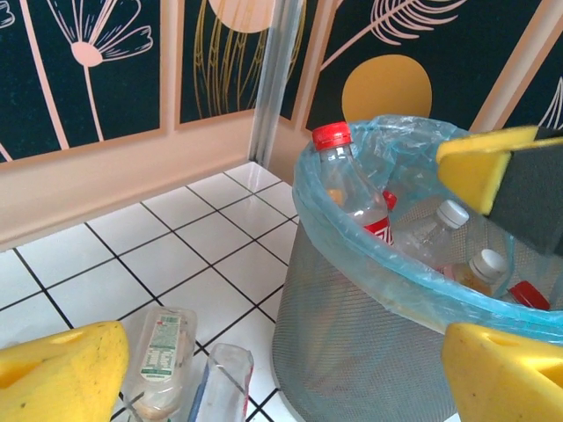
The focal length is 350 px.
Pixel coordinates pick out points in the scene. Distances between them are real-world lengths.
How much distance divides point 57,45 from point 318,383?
1.675ft

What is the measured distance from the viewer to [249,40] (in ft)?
2.238

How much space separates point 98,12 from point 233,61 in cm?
27.0

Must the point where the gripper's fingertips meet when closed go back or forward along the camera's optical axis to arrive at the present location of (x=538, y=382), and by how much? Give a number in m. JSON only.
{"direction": "back", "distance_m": 0.032}

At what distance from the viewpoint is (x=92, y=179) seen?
0.581m

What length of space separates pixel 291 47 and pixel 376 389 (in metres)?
0.656

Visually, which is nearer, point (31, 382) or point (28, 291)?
point (31, 382)

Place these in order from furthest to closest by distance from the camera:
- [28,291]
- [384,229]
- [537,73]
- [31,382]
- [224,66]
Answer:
[224,66] > [537,73] > [28,291] > [384,229] > [31,382]

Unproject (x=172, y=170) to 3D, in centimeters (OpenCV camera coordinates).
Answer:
(-21.8, -8.6, 71.0)

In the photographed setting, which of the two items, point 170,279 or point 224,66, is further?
point 224,66

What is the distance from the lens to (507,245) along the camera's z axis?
0.345 metres

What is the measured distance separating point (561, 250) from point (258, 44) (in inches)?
26.27

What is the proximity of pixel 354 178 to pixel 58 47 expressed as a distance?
42.7 centimetres

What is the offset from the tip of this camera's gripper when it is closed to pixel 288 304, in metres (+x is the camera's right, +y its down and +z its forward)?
(0.008, 0.061, 0.266)

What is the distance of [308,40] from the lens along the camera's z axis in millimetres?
698

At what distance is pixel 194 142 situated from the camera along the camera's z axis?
71.6cm

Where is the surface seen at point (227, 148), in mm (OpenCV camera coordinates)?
(-121, -149, 801)

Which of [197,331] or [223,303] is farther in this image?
[223,303]

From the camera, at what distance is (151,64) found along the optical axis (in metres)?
0.554

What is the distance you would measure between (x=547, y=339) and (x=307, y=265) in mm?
167

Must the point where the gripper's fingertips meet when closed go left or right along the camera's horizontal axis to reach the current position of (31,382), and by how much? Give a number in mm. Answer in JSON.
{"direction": "left", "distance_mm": 46}

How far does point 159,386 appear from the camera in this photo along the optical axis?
33.9 cm

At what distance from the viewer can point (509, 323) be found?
186 millimetres

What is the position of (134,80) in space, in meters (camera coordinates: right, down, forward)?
(-0.230, -0.210, 0.546)

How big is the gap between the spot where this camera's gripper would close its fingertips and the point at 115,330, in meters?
0.044

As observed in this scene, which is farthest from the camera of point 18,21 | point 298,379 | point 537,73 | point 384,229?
point 537,73

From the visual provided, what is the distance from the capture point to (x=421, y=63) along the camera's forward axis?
58.4 centimetres
